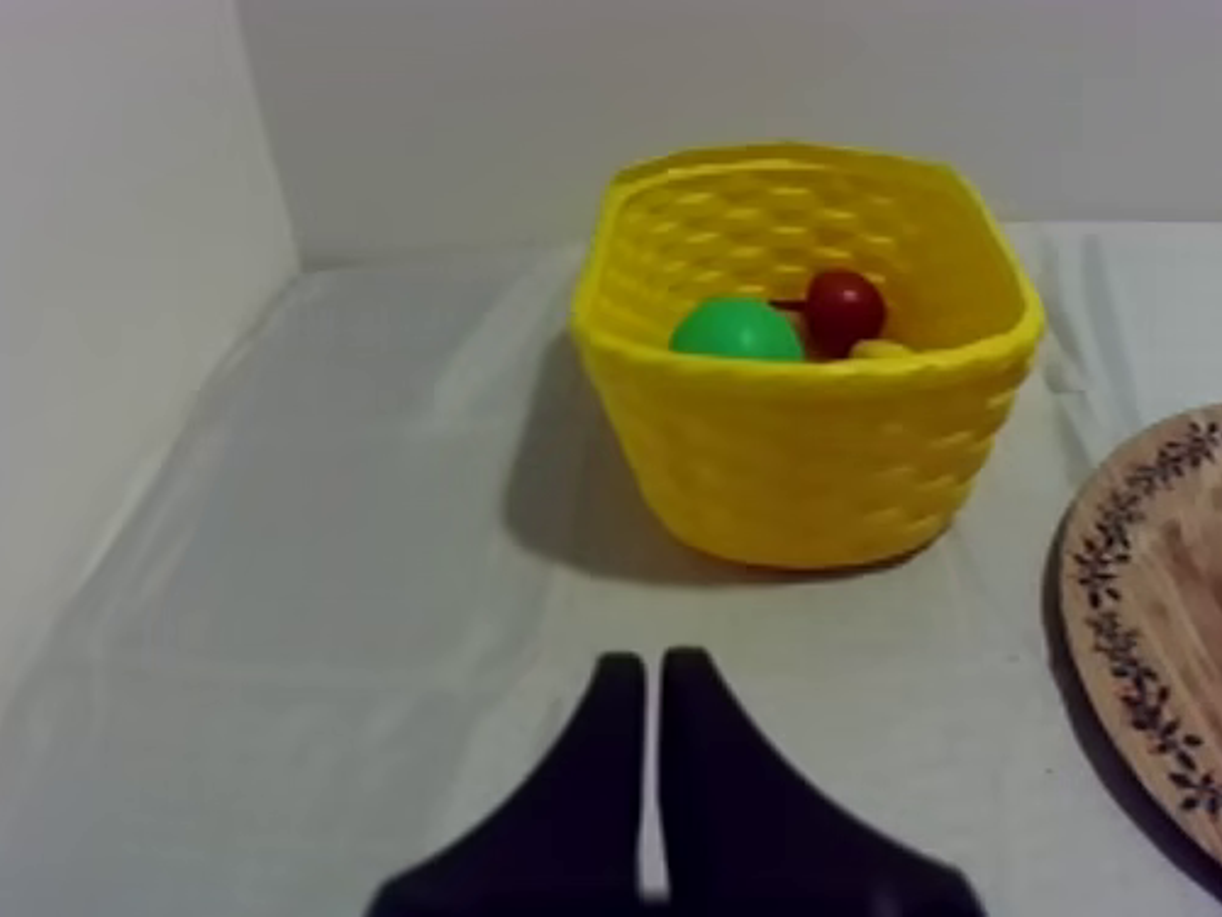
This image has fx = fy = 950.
In reality, the yellow basket is 0.173m wide.
Of the yellow basket and the green fruit, the one nearer the lens is the yellow basket.
The Euclidean distance from the green fruit at pixel (x=735, y=325) to the yellow basket at pixel (x=803, y=459) measures 0.122m.
